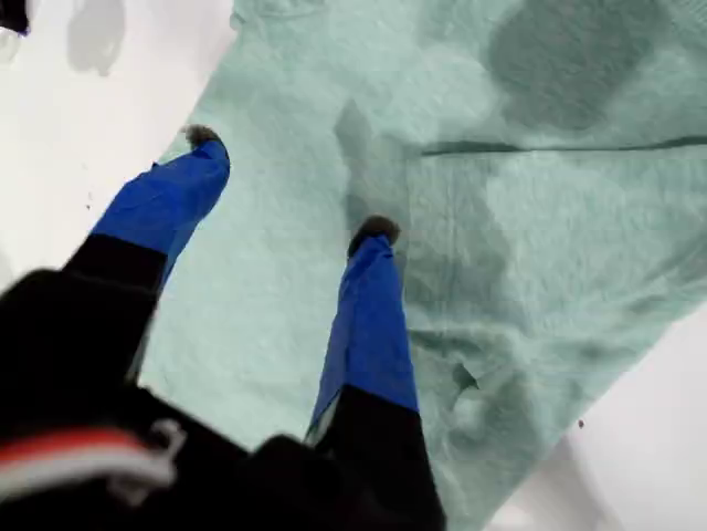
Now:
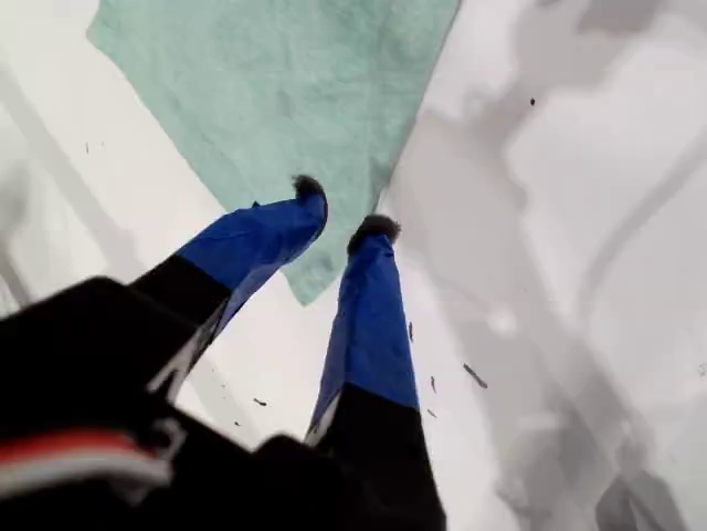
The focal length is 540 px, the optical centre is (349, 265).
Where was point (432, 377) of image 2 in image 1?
out of view
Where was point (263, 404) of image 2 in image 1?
out of view
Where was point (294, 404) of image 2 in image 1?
out of view
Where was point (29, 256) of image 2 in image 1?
out of view
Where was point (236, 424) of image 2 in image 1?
out of view
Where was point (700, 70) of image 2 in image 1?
out of view
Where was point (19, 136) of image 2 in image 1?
out of view
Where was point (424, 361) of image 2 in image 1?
out of view
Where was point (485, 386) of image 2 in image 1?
out of view
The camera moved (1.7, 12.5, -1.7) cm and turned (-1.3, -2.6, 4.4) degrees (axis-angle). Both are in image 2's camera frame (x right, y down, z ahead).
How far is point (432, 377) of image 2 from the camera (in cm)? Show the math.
Same point in image 1: out of view, so can't triangulate
Depth by eye ≈ 30.4 cm
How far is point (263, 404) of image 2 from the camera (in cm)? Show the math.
Same point in image 1: out of view, so can't triangulate
Depth by eye ≈ 37.7 cm
